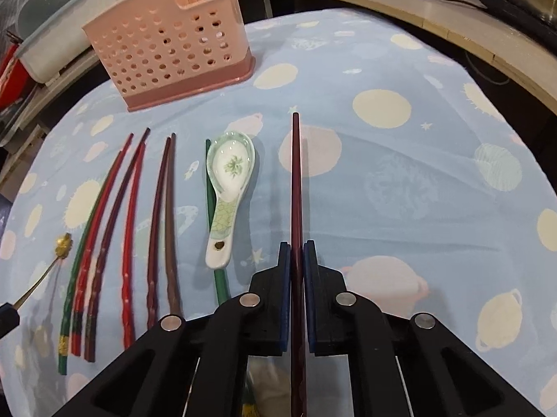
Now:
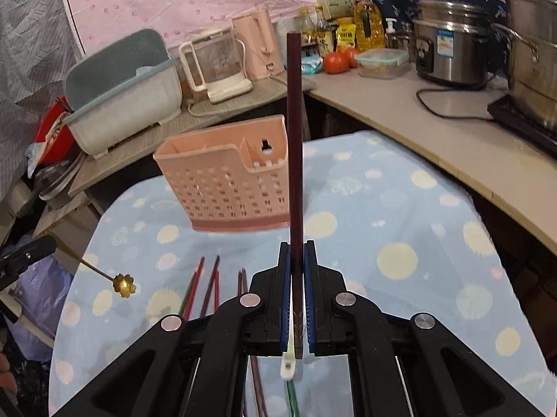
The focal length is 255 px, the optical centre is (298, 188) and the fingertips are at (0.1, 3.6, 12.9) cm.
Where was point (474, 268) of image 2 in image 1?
[490, 128]
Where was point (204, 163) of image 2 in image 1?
[130, 12]
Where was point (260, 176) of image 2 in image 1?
[196, 16]
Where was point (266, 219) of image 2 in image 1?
[207, 76]
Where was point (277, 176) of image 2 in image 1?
[217, 13]
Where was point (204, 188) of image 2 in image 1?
[133, 48]
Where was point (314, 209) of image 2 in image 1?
[271, 63]
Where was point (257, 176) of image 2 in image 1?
[192, 16]
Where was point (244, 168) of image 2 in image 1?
[175, 6]
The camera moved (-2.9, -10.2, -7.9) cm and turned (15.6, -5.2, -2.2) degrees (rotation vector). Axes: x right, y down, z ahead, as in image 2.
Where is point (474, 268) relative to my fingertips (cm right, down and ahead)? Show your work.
Same point in image 1: (490, 128)
Lens distortion: too large to triangulate
Depth by eye ≈ 25.3 cm
Right of the camera ≈ 22.3 cm
Down from the camera ≈ 10.2 cm
From the fingertips = (right, down, depth) - fingertips = (22.3, 10.2, 25.3) - (0.1, 3.6, 12.9) = (22.2, 6.6, 12.4) cm
Between the fingers? no
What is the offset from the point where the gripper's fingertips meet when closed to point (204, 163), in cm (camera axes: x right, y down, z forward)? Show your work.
Same point in image 1: (130, 12)
Lens distortion: too large to triangulate
Depth by eye ≈ 31.1 cm
Right of the camera ≈ -12.0 cm
Down from the camera ≈ -3.1 cm
From the fingertips = (right, down, depth) - fingertips = (-12.0, -3.1, 31.1) - (0.1, 3.6, 12.9) = (-12.1, -6.7, 18.2) cm
Between the fingers? no
